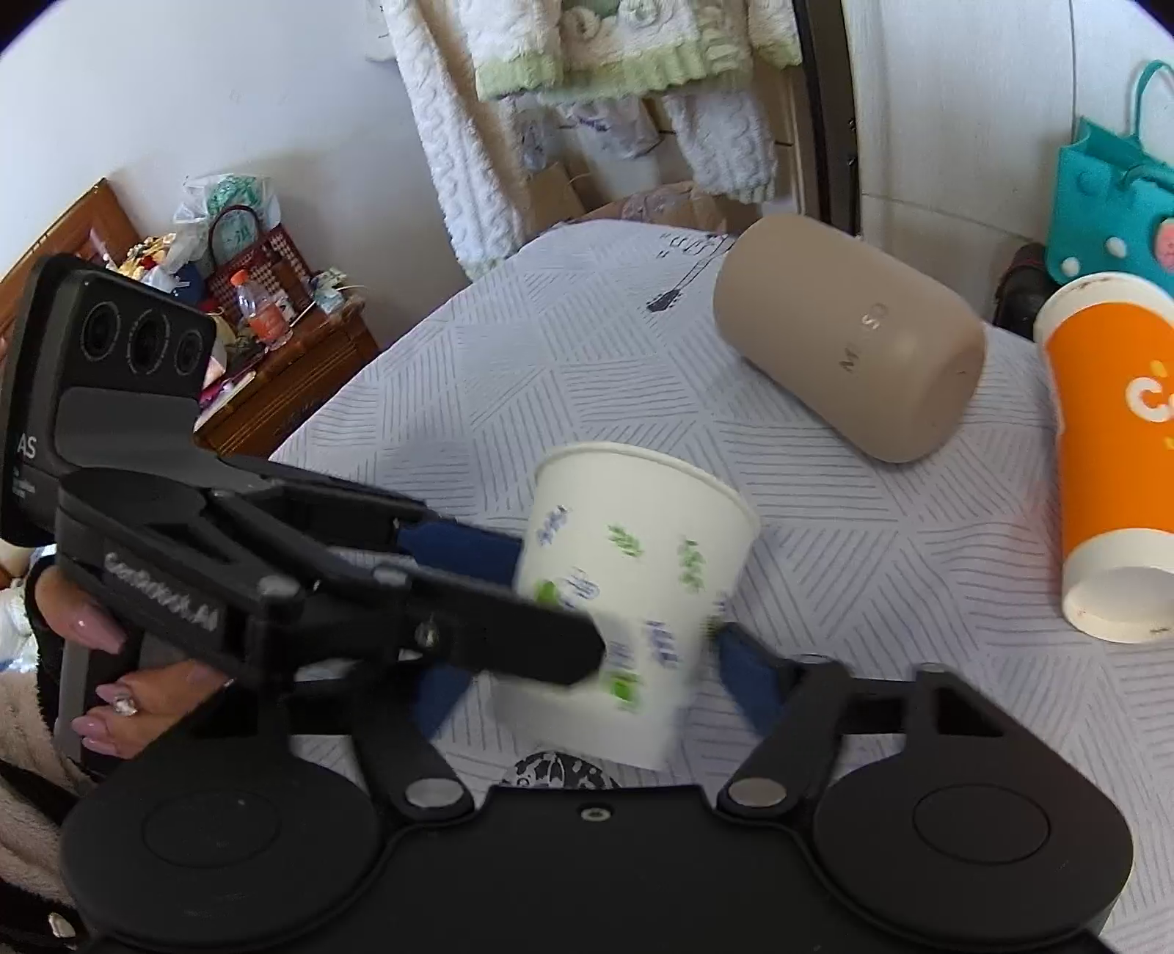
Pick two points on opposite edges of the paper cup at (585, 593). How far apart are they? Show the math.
Real size: about 4.8 cm
Edge pixels: (516, 575), (707, 627)
Size in the image = sqrt((707 - 516)^2 + (627 - 575)^2) = 198 px
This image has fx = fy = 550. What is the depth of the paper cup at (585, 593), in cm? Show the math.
Distance from the camera = focal length * real size / size in the image = 550 * 4.8 / 198 = 13.3 cm
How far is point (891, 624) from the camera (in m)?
0.162
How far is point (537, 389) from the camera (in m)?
0.281
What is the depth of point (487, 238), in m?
0.821
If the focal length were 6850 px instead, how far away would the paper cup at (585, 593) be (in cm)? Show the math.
Distance from the camera = focal length * real size / size in the image = 6850 * 4.8 / 198 = 166.1 cm
